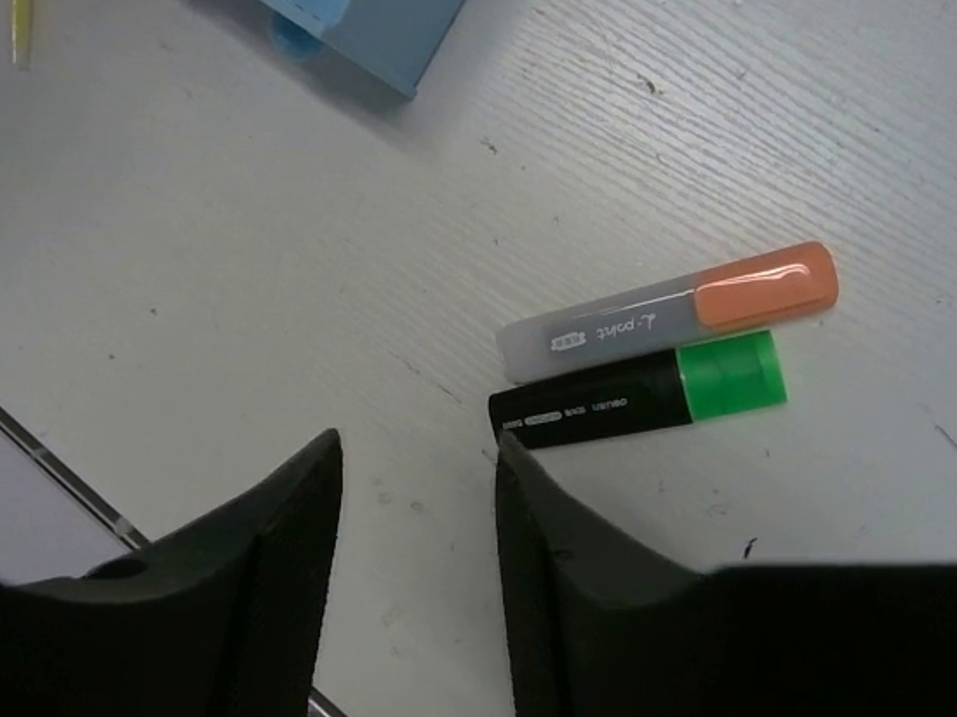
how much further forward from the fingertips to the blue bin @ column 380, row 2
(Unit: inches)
5.7 in

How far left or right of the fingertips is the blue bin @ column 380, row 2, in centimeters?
1.6 cm left

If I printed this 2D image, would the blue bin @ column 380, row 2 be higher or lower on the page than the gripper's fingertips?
higher

